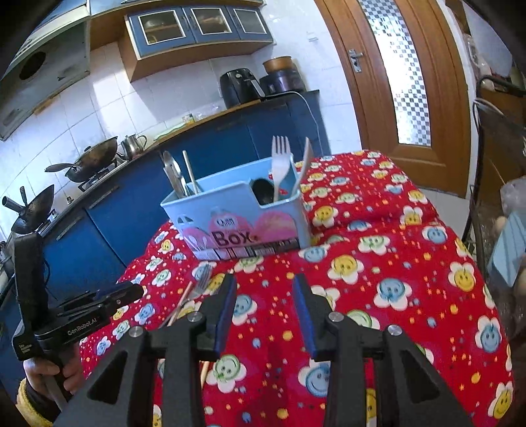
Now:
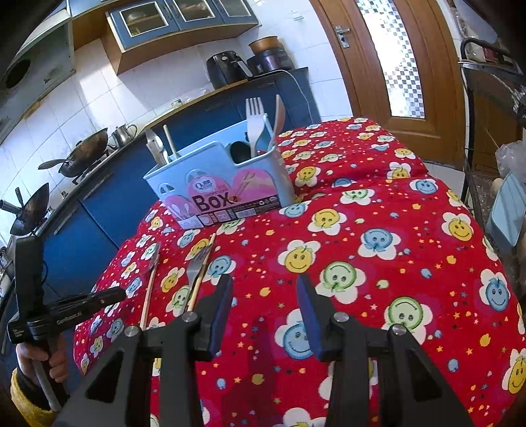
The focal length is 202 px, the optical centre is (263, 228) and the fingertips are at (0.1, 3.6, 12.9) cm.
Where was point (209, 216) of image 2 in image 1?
[227, 251]
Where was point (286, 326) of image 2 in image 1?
[309, 368]
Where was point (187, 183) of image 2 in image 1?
[208, 218]
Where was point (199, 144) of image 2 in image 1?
[221, 178]
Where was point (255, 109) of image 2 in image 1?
[282, 148]
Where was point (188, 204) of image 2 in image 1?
[207, 238]
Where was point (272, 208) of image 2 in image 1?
[291, 249]
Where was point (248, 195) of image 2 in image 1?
[269, 235]
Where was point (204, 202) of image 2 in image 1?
[224, 238]
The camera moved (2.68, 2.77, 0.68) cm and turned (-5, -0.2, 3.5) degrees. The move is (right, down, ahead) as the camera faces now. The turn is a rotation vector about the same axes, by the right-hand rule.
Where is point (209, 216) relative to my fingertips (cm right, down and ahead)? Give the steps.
Same point in image 1: (227, 251)
Lens distortion: small
With the camera's turn undone = (227, 251) rotated by (5, 0.2, -3.5) degrees = (229, 235)
Shift in x = 229 - 209 = 20 px
Pixels from centre = 229 - 263 = -34 px
Depth = (focal length · move right - pixels from centre · move ahead) / shift = (202 · 2.68 - (-34) · 0.68) / 20 = (541.36 - (-23.12)) / 20 = 564.48 / 20 = 28.2 cm
Right of the camera ≈ -7.7 cm
Down from the camera ≈ -1.7 cm
From the fingertips = (right, down, depth) - fingertips = (-7.7, -1.7, 28.2) - (0.1, 3.6, 12.9) = (-7.8, -5.3, 15.3) cm
Would the fingertips close on that exact spot? no
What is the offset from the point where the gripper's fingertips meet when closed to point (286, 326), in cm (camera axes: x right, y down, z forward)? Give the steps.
Same point in image 1: (309, 368)
Lens distortion: too large to triangulate
Depth ≈ 13.4 cm
Right of the camera ≈ 1.7 cm
Down from the camera ≈ 7.2 cm
From the fingertips = (right, down, depth) - fingertips = (1.7, 7.2, 13.4) - (0.1, 3.6, 12.9) = (1.6, 3.6, 0.5) cm
Would the fingertips close on that exact spot? no
